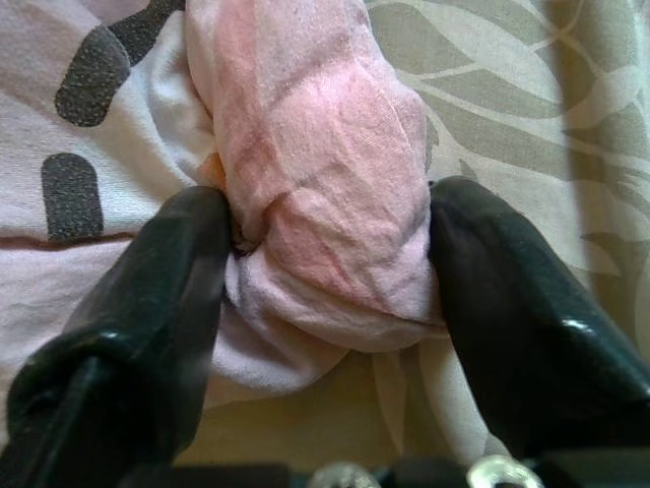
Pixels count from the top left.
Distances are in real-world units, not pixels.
Going straight from the spot at (333, 353) to the spot at (293, 316) covers 2 centimetres.
Of the spot at (553, 63) and the spot at (344, 94), the one with the larger depth is the spot at (553, 63).
The actual distance between the spot at (344, 94) and the spot at (553, 63) is close to 7 centimetres.
The spot at (293, 316) lies at roughly 8 centimetres from the camera.
The distance between the lens and the spot at (333, 353) is 9 centimetres.
